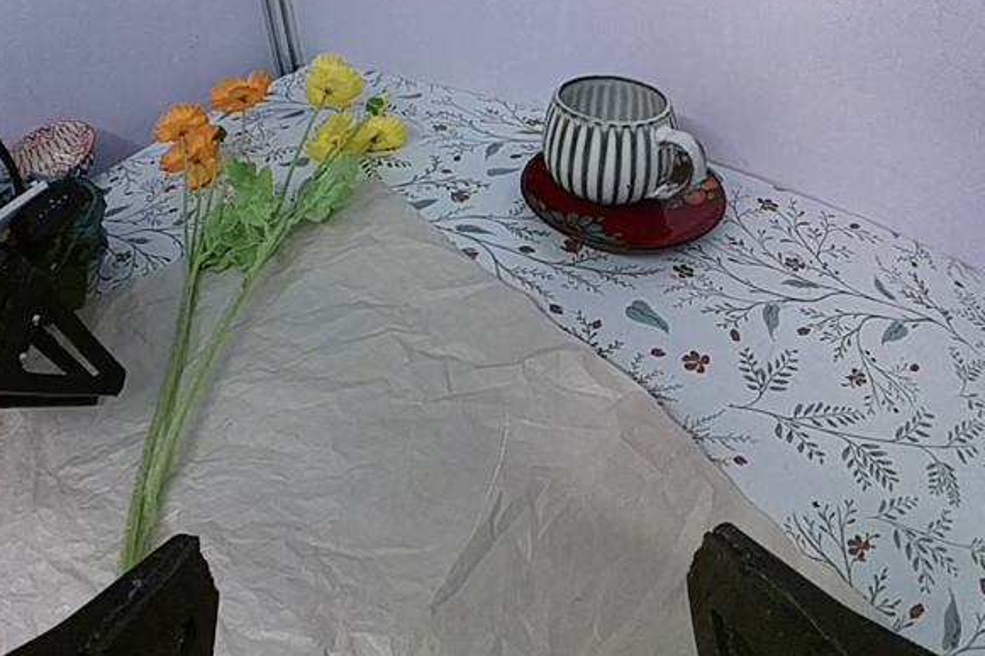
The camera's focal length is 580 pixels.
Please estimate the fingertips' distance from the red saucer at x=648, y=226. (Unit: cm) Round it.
34 centimetres
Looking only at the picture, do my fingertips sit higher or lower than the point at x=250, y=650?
Higher
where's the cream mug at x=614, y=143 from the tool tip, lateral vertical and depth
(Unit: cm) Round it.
Right by 11 centimetres, then up by 1 centimetre, then forward by 31 centimetres
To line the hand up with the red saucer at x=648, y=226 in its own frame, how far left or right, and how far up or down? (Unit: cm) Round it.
Right by 14 centimetres, then down by 5 centimetres
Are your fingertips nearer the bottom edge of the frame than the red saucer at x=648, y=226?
Yes
